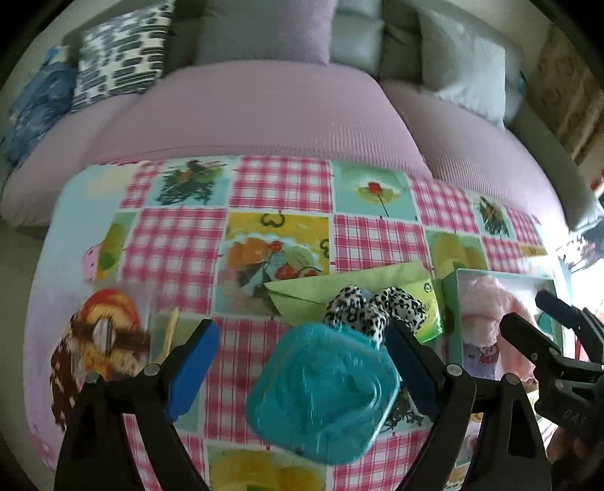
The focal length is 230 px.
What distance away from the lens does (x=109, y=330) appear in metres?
0.131

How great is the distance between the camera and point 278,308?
0.708 ft

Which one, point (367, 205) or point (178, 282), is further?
point (367, 205)

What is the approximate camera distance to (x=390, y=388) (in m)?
0.116

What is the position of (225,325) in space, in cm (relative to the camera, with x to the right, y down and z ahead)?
(-7.1, 6.2, 20.5)

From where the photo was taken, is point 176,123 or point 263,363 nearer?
point 263,363

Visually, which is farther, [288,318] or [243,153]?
[243,153]

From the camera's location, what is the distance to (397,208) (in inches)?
10.98

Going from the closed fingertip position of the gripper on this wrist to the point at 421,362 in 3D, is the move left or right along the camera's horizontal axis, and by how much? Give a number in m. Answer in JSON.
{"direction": "right", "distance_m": 0.047}

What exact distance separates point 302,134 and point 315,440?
38.5cm

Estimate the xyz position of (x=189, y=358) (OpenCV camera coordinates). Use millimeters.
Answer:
(-44, 39, 78)

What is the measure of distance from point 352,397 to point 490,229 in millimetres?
360

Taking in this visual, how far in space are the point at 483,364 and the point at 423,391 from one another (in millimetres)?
212

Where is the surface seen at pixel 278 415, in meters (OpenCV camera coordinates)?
(-0.012, 0.085, 0.106)

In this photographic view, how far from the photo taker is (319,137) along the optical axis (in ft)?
1.107

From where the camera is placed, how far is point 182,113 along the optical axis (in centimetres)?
35.1

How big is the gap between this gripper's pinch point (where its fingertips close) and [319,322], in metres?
0.088

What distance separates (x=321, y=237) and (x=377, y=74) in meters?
0.767

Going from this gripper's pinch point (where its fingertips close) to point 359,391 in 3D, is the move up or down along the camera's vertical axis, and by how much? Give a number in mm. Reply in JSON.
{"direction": "down", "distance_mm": 38}

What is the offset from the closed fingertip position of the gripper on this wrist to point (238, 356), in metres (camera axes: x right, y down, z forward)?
(-0.057, 0.054, 0.064)

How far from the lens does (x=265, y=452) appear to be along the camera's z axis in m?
0.156

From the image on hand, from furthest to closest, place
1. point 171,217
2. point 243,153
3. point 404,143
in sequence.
point 404,143 → point 243,153 → point 171,217

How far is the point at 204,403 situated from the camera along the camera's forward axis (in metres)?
0.171

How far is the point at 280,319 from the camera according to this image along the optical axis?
0.213 m

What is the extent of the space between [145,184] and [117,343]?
229 millimetres

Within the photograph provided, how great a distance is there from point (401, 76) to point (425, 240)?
72.2cm

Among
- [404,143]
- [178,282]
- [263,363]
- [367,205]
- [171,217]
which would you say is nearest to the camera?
[263,363]
